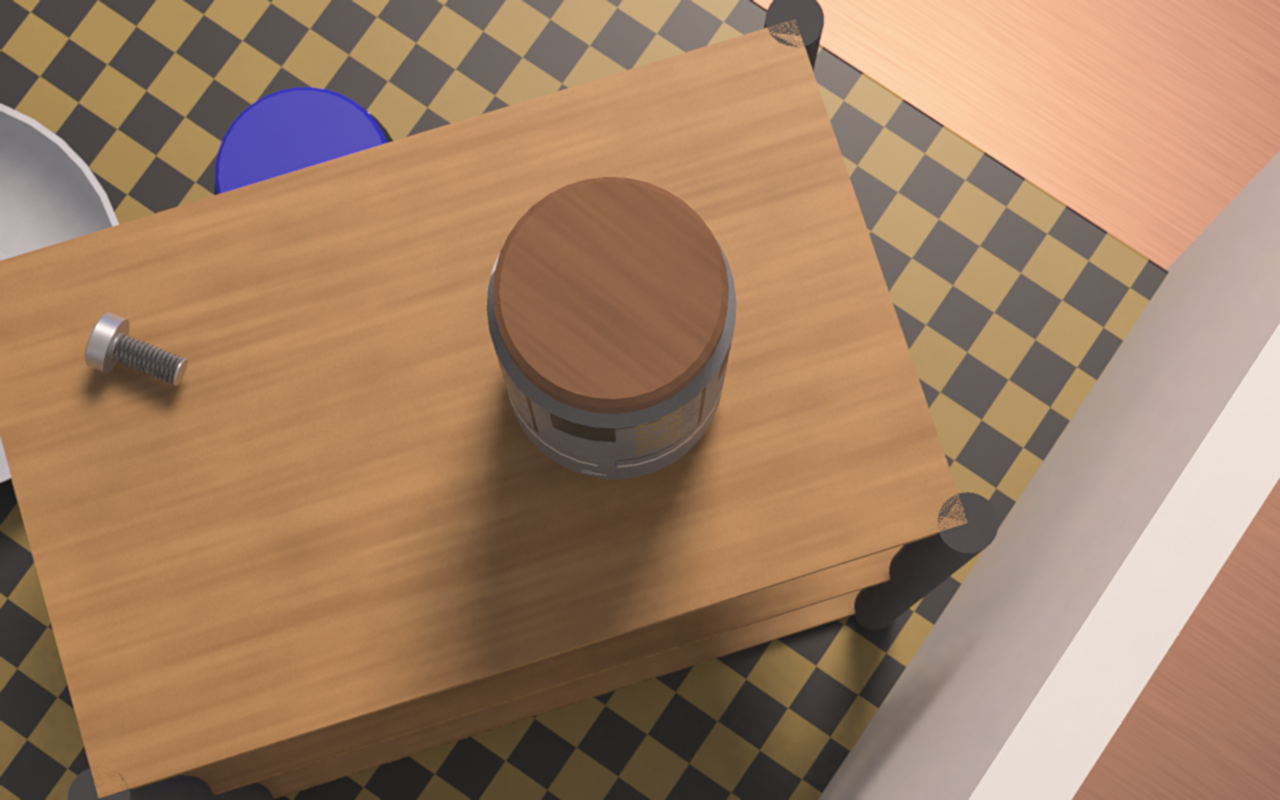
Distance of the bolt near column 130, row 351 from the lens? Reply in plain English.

Roughly 76.9 centimetres.

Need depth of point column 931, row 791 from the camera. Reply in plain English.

It's 64.3 centimetres away.

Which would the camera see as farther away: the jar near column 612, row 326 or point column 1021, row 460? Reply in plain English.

I'd go with point column 1021, row 460.

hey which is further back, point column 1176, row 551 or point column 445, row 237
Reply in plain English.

Point column 445, row 237 is farther.

